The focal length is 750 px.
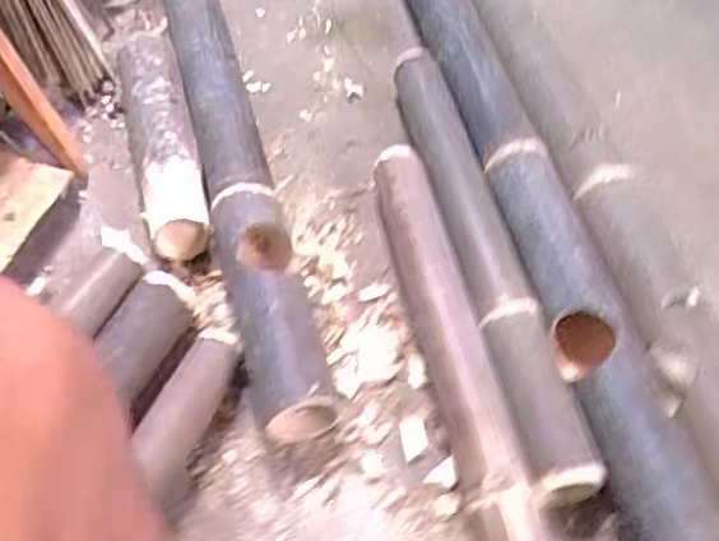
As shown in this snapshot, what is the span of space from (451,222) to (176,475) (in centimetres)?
37.2

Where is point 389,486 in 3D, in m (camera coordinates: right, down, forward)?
(0.027, 0.195, 0.676)

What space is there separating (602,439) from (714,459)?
90 mm

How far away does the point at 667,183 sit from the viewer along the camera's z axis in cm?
89.1

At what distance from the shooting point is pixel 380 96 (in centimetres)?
98.7

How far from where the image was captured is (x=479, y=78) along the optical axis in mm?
928

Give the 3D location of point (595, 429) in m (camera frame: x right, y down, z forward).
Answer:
(0.211, 0.142, 0.668)

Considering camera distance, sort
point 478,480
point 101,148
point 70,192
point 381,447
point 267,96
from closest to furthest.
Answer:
point 478,480
point 381,447
point 70,192
point 101,148
point 267,96

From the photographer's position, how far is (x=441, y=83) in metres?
0.94

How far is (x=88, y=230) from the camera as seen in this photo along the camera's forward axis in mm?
850

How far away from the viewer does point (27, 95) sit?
0.83 metres

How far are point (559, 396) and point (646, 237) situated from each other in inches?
7.58

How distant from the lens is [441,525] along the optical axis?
65.7 centimetres

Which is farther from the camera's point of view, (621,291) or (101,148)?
(101,148)

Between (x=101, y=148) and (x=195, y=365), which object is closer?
(x=195, y=365)

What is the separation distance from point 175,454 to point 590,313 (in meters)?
0.41

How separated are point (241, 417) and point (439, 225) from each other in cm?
27.9

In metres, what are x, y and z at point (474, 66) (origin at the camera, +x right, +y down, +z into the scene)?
(0.144, -0.254, 0.936)

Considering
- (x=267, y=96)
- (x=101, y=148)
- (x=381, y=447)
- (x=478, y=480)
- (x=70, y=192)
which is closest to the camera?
(x=478, y=480)

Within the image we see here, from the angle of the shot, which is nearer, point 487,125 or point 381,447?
point 381,447

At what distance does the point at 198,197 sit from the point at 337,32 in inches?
16.44

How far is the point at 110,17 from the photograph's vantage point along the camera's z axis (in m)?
1.11

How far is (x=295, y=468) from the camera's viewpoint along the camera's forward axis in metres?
0.69
